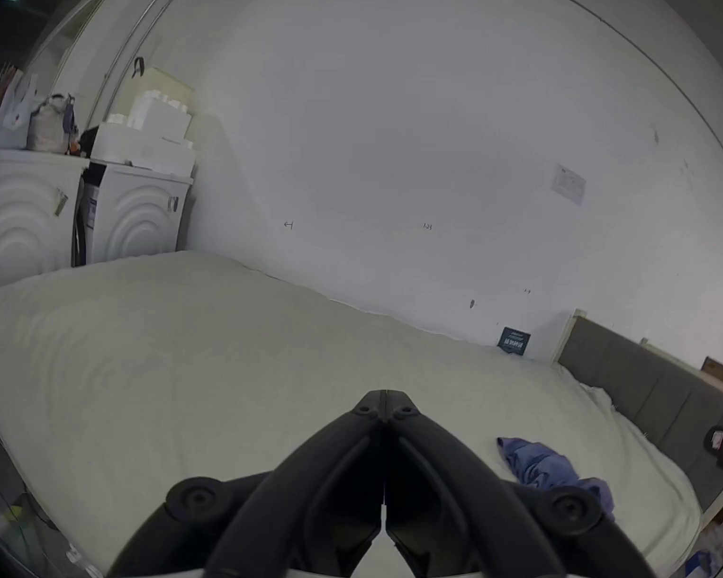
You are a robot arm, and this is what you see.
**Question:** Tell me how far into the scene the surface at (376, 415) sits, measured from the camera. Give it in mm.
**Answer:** Roughly 91 mm.

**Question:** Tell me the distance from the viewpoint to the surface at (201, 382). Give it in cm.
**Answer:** Roughly 43.5 cm.

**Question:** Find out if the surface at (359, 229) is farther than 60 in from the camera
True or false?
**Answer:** False.

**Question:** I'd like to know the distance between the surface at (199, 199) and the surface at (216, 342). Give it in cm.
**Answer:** Roughly 110.5 cm.

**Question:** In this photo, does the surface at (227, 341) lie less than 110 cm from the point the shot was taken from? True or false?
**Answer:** True.

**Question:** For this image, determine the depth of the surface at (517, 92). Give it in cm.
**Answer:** Roughly 99.6 cm.

